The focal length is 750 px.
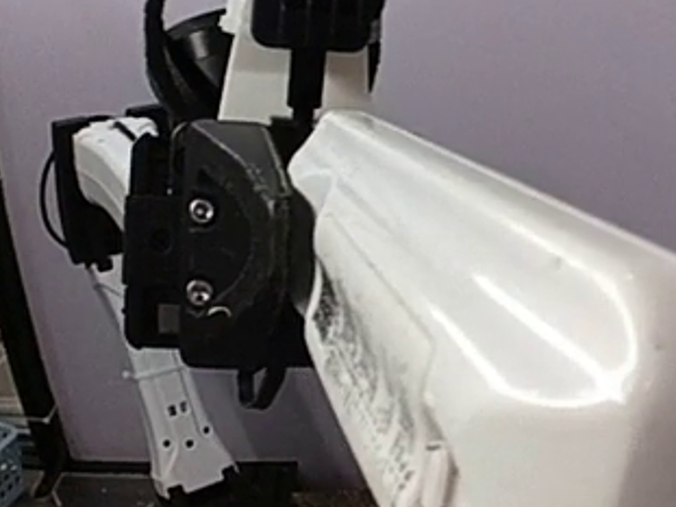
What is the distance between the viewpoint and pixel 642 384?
2.08 inches

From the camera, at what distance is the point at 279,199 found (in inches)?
5.47

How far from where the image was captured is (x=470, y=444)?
2.73 inches

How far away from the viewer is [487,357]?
0.225 feet

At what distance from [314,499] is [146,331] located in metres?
0.610

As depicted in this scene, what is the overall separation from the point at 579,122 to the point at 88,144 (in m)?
0.458

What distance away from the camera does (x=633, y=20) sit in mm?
654

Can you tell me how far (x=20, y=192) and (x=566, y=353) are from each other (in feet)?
2.526

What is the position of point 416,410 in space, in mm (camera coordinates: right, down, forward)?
(8, 17, 80)

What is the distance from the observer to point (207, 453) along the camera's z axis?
577 mm

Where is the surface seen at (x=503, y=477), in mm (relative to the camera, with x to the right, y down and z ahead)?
(15, 21, 66)

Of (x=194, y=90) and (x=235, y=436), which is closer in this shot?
(x=194, y=90)

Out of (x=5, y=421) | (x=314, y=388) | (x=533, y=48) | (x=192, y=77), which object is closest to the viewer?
(x=192, y=77)

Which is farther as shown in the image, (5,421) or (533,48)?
(5,421)

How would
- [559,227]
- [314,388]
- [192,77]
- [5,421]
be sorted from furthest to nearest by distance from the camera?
1. [5,421]
2. [314,388]
3. [192,77]
4. [559,227]

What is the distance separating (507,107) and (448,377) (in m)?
0.653

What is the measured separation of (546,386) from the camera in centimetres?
6.1

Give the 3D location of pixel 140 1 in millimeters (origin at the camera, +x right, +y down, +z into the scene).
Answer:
(-192, -235, 666)

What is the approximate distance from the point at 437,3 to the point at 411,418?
63.3cm

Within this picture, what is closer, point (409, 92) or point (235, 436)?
point (409, 92)

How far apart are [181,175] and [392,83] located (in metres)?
0.515

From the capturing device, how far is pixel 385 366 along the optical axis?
9.0cm

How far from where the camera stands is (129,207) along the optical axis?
217 millimetres
